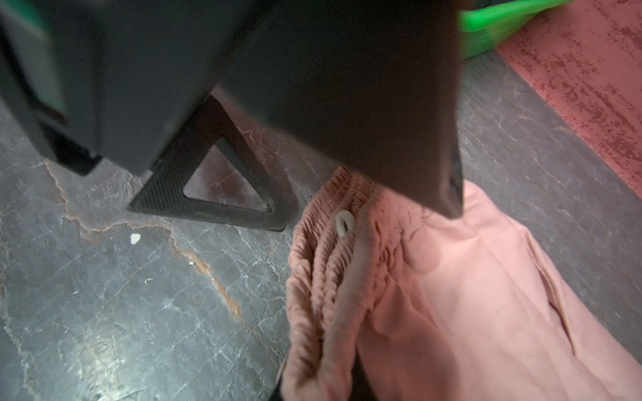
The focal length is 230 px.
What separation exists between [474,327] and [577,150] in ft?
1.12

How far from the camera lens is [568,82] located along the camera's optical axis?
1.190 ft

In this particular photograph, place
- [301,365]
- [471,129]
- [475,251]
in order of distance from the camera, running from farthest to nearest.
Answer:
[471,129]
[475,251]
[301,365]

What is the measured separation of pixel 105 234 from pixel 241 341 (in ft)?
0.35

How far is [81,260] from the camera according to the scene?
0.13m

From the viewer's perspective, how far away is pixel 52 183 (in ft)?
0.47

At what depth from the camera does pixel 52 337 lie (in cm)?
11.7

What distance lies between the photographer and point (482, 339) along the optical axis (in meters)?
0.16

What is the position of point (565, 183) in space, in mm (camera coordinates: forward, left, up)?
(290, -309, 20)

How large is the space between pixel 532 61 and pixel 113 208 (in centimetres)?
59.7

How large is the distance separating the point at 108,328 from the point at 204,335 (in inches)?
1.98

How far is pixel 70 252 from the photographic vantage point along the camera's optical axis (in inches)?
5.20

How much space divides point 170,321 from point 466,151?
0.31m

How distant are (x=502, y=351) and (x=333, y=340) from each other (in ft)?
0.53

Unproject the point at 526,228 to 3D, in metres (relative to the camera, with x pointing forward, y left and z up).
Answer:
(0.239, -0.214, -0.027)

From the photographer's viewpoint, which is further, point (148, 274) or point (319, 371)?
point (148, 274)

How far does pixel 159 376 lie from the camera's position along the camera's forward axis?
0.12 meters

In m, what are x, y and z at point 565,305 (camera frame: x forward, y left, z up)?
(0.194, -0.203, -0.082)

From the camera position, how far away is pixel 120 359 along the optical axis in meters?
0.12

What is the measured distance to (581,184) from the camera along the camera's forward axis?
0.30 m

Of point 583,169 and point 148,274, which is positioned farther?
point 583,169

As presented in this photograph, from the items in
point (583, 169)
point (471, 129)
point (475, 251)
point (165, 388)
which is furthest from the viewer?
point (583, 169)

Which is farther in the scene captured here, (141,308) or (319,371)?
(141,308)
